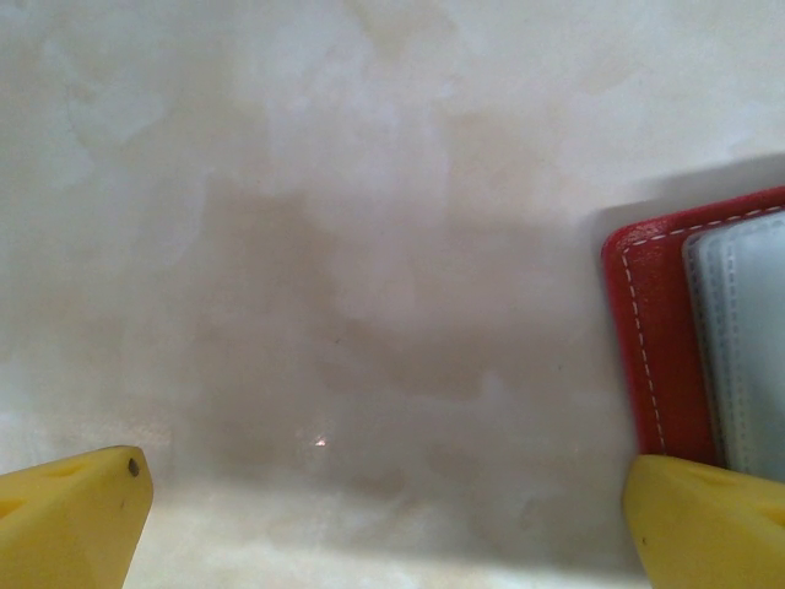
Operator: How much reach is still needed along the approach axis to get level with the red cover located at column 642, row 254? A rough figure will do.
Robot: Roughly 0.01 m.
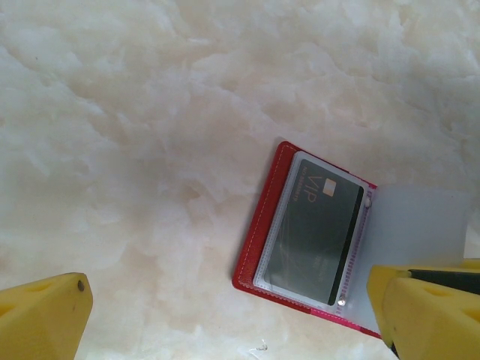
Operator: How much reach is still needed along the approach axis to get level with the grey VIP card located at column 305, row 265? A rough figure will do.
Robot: Roughly 0.08 m.
